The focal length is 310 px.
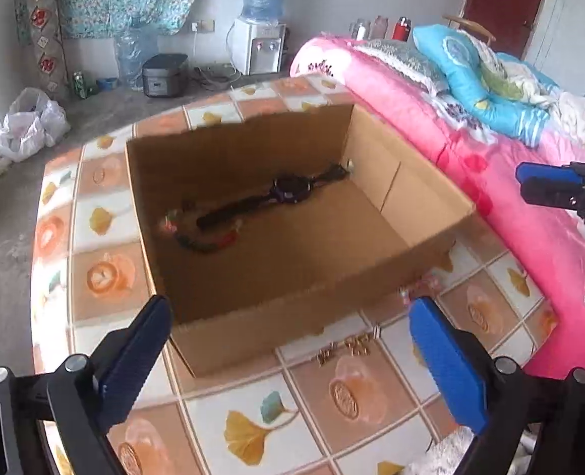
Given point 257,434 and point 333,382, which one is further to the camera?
point 333,382

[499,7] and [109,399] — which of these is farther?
[499,7]

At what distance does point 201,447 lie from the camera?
0.678 ft

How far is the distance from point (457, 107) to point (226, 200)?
0.629 m

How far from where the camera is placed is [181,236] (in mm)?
338

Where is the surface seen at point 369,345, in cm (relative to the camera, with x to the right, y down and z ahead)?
(7.6, 10.8, 28.8)

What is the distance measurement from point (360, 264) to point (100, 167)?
15.75 inches

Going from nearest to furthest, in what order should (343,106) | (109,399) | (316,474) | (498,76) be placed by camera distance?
(109,399), (316,474), (343,106), (498,76)

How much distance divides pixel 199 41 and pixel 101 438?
6.795ft

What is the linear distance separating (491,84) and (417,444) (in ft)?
3.271

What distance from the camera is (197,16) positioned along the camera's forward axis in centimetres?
146.4

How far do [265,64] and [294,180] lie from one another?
1673 mm

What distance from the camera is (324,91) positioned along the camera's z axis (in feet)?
2.063

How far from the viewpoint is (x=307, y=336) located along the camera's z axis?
28.9cm

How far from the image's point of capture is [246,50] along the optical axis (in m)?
1.610

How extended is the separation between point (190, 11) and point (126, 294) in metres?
1.863

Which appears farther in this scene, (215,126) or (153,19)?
(153,19)

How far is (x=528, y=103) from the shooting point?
69.4cm

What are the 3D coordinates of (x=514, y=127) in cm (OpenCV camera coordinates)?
(55.1, -26.0, 58.7)

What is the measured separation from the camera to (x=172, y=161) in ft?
1.024

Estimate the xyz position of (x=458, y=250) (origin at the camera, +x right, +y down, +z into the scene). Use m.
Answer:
(0.226, 0.021, 0.380)

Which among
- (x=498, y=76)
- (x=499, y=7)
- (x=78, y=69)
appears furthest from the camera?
(x=499, y=7)

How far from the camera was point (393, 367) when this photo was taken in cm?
27.4
